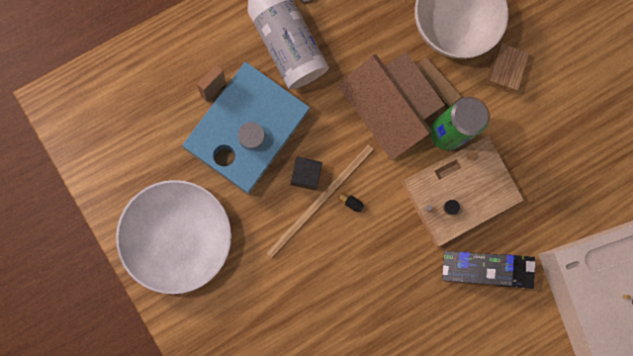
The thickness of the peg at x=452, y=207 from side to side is 0.022 m.
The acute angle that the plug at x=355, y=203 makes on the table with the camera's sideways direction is 32 deg.
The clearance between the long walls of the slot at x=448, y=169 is 0.015 m.
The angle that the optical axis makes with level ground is 82 deg.
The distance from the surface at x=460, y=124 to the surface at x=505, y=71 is 0.182 m.
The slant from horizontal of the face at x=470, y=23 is 7 deg.
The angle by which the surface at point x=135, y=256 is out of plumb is 46 deg.
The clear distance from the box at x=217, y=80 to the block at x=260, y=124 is 0.010 m.
